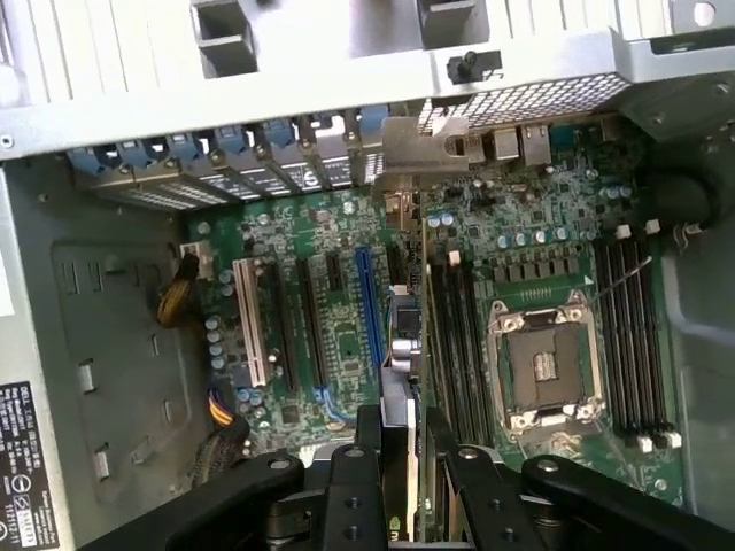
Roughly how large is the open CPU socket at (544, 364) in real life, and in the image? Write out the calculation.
True size: about 8.2 cm
Opposite edges: (537, 310), (552, 427)
Size in pixels = sqrt((552 - 537)^2 + (427 - 310)^2) = 118 px
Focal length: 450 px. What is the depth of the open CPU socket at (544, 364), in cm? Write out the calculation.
Depth = focal length * true size / size in pixels = 450 * 8.2 / 118 = 31.3 cm
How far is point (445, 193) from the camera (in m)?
0.309
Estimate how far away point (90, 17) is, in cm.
32.1
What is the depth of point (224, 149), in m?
0.198
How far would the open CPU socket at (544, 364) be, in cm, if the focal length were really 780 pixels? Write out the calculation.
Depth = focal length * true size / size in pixels = 780 * 8.2 / 118 = 54.2 cm
